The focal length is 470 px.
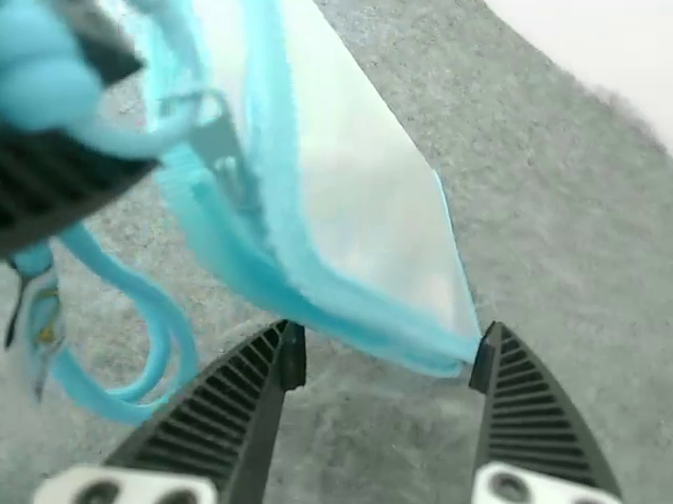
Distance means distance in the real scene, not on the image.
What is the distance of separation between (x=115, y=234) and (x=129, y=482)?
0.215 m

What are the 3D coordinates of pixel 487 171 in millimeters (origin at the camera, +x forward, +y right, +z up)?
(314, 94, 54)

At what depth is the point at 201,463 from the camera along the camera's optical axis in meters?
0.082

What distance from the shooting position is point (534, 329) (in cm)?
26.7

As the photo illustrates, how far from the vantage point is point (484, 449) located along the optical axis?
84mm

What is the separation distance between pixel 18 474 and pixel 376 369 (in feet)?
0.553

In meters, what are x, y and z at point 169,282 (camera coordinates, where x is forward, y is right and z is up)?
(0.252, -0.093, -0.016)

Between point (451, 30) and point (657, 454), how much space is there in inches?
12.36

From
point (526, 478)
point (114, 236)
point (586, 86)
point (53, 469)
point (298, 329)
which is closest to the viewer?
point (526, 478)

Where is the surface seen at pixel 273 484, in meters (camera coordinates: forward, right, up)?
(0.217, -0.033, -0.106)

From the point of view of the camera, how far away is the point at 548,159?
326 millimetres

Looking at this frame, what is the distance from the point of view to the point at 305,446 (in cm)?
22.5

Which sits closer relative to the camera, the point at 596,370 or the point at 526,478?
the point at 526,478

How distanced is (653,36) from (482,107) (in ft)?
0.362

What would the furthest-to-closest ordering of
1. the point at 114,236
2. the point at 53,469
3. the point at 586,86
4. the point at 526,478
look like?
the point at 586,86 → the point at 114,236 → the point at 53,469 → the point at 526,478

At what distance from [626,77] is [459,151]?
0.127 metres

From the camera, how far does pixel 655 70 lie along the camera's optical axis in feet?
1.013

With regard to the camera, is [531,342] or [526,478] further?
[531,342]

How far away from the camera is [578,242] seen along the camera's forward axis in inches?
11.72

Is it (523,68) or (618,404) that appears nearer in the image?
(618,404)

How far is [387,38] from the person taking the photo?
1.171 feet

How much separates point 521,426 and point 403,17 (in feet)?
1.163

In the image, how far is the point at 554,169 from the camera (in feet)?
1.058
